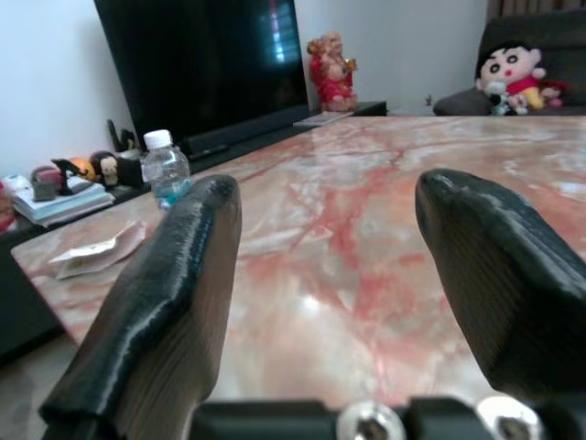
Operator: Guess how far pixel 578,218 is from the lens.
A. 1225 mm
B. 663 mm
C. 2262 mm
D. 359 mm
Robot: D
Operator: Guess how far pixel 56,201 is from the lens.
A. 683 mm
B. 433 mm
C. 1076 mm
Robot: C
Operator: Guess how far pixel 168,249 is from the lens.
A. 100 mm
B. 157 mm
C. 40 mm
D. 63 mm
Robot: D
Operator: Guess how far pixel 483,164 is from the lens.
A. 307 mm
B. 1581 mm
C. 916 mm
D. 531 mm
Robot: D
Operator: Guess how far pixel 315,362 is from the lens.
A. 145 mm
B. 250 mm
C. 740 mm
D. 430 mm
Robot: B
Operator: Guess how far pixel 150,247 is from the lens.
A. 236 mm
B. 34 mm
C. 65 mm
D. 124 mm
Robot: C
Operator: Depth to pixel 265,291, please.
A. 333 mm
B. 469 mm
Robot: A
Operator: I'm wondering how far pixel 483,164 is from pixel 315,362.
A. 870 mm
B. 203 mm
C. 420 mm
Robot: C
